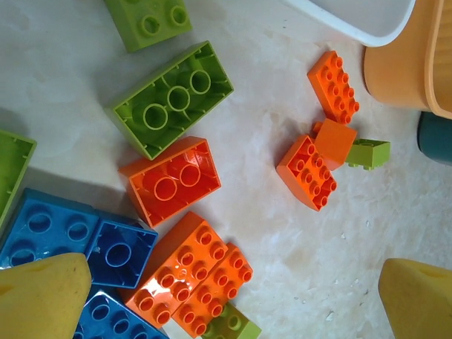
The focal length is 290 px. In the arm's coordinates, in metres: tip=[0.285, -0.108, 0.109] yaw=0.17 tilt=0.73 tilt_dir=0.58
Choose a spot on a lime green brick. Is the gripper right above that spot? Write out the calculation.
Lime green brick: pixel (231, 325)
Spot straight below the gripper: (142, 208)
Offset right in the image: about 0.056 m
Offset up in the image: about -0.097 m
Image right, in the arm's axes = (cos(yaw), sin(yaw)) = (cos(0.17), sin(0.17)) = (0.986, 0.169)
Image up, in the arm's axes = (-sin(yaw), cos(yaw)) = (-0.169, 0.986)
Move = offset right * image right + offset up * image up = 0.056 * (0.986, 0.169) + (-0.097) * (-0.169, 0.986) = (0.072, -0.086) m
New position = tip + move = (0.285, -0.108) + (0.072, -0.086) = (0.357, -0.194) m
Length of the move = sqrt(0.072^2 + (-0.086)^2) = 0.112 m
Lined up (within 0.02 m)? 0.112 >= 0.02, so no
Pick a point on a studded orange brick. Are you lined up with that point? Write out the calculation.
Studded orange brick: pixel (228, 276)
Spot straight below the gripper: (142, 208)
Offset right in the image: about 0.063 m
Offset up in the image: about -0.068 m
Image right, in the arm's axes = (cos(yaw), sin(yaw)) = (cos(0.17), sin(0.17)) = (0.986, 0.169)
Image up, in the arm's axes = (-sin(yaw), cos(yaw)) = (-0.169, 0.986)
Move = offset right * image right + offset up * image up = 0.063 * (0.986, 0.169) + (-0.068) * (-0.169, 0.986) = (0.074, -0.056) m
New position = tip + move = (0.285, -0.108) + (0.074, -0.056) = (0.359, -0.164) m
Length of the move = sqrt(0.074^2 + (-0.056)^2) = 0.093 m
Lined up (within 0.02 m)? 0.093 >= 0.02, so no
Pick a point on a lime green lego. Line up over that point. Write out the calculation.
Lime green lego: pixel (149, 14)
Spot straight below the gripper: (142, 208)
Offset right in the image: about 0.007 m
Offset up in the image: about 0.095 m
Image right, in the arm's axes = (cos(yaw), sin(yaw)) = (cos(0.17), sin(0.17)) = (0.986, 0.169)
Image up, in the arm's axes = (-sin(yaw), cos(yaw)) = (-0.169, 0.986)
Move = offset right * image right + offset up * image up = 0.007 * (0.986, 0.169) + 0.095 * (-0.169, 0.986) = (-0.009, 0.095) m
New position = tip + move = (0.285, -0.108) + (-0.009, 0.095) = (0.276, -0.013) m
Length of the move = sqrt((-0.009)^2 + 0.095^2) = 0.095 m
Lined up before moving (within 0.02 m)? 0.095 >= 0.02, so no
